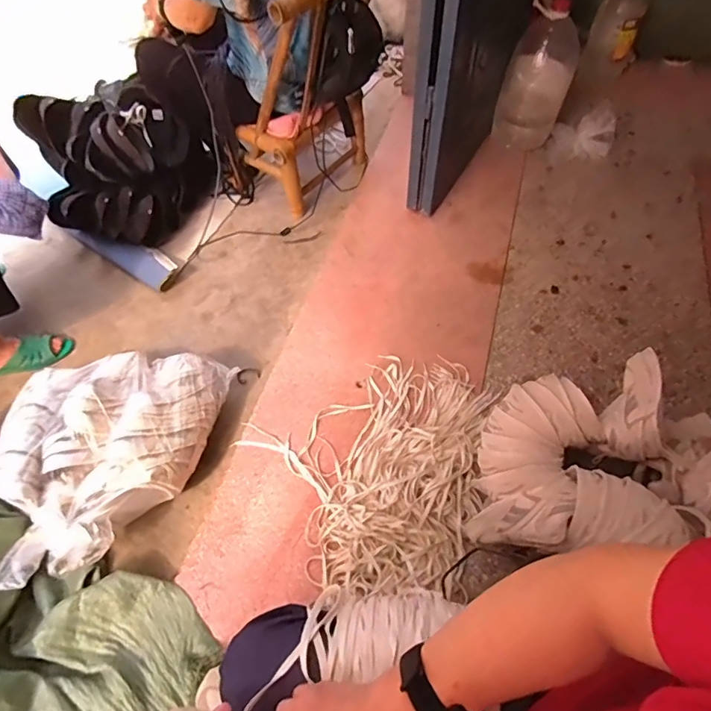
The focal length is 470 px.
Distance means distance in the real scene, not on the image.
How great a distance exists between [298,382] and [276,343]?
13.2 centimetres

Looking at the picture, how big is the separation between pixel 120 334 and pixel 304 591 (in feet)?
2.700

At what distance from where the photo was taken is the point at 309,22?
112.2cm

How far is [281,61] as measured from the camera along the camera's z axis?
1.101 metres

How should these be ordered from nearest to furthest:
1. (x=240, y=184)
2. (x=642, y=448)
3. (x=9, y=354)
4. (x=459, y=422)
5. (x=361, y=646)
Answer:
(x=361, y=646) < (x=642, y=448) < (x=459, y=422) < (x=9, y=354) < (x=240, y=184)

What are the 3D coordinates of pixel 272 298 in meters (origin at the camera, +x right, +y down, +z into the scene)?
(-0.226, -0.153, 1.275)

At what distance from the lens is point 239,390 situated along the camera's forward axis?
1119 millimetres

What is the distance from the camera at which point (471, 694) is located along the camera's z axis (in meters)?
0.332

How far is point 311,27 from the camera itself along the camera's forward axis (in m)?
1.100

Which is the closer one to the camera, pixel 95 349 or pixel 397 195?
pixel 95 349

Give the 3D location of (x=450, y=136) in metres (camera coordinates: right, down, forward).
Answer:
(0.292, -0.670, 1.440)

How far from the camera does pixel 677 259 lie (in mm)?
1318

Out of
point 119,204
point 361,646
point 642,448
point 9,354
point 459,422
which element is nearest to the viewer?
point 361,646

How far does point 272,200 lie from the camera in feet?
5.135

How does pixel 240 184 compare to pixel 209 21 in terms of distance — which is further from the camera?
pixel 240 184

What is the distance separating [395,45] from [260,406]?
5.682 feet

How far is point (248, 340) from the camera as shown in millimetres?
1210

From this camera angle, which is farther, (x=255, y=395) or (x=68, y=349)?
(x=68, y=349)

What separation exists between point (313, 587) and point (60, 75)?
250.7 centimetres

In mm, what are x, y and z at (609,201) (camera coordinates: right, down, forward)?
(775, -469, 1437)

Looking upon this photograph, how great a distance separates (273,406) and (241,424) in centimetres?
8.2

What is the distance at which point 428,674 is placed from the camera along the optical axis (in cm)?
34.4

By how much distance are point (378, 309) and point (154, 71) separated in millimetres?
913
